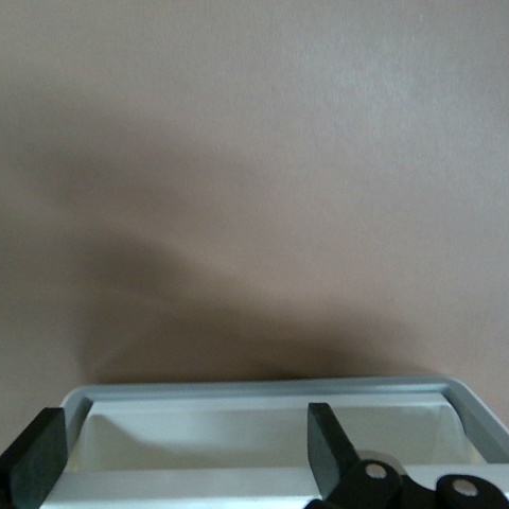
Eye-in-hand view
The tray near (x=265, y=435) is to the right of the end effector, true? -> Yes
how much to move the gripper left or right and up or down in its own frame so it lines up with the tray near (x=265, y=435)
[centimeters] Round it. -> right 5, down 7
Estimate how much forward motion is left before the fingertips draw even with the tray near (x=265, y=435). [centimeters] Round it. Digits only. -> 11
